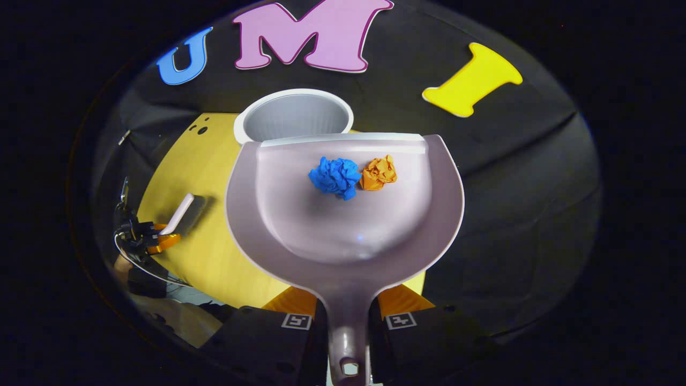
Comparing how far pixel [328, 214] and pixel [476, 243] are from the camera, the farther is pixel [476, 243].
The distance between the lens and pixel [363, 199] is 165 millimetres.
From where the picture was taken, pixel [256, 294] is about 320 millimetres away.
